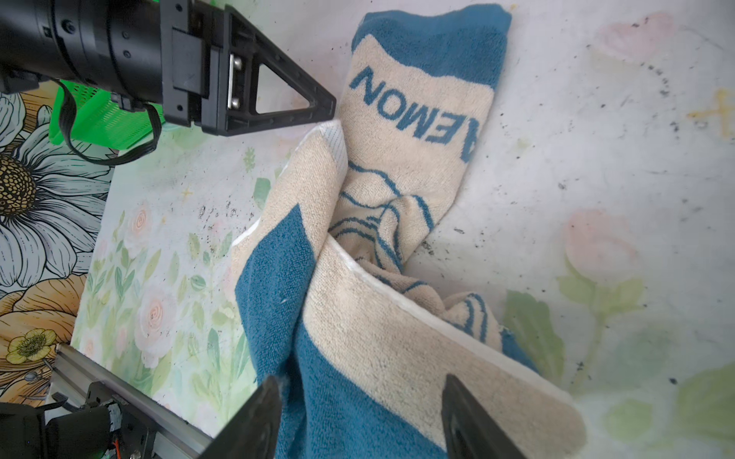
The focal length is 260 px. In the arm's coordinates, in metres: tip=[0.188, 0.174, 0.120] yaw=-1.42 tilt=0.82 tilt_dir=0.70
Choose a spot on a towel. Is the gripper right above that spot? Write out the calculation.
Towel: at (358, 338)
Spot straight below the gripper: (398, 364)
Gap right in the picture ≈ -0.022 m
Gap up in the picture ≈ 0.011 m
Picture right, in the arm's axes = (cos(yaw), sin(yaw)) = (cos(-1.42), sin(-1.42)) = (0.150, -0.989)
Picture up, in the arm's axes = (-sin(yaw), cos(yaw)) = (0.989, 0.150)
Move = gap right × picture right + gap up × picture up = -0.022 × (0.150, -0.989) + 0.011 × (0.989, 0.150) = (0.008, 0.023) m
Target = tip + move = (0.188, 0.174) + (0.008, 0.023) = (0.196, 0.197) m
Length of the move = √(0.008² + 0.023²) = 0.024 m
Lined up (within 0.02 m)? 0.024 ≥ 0.02, so no
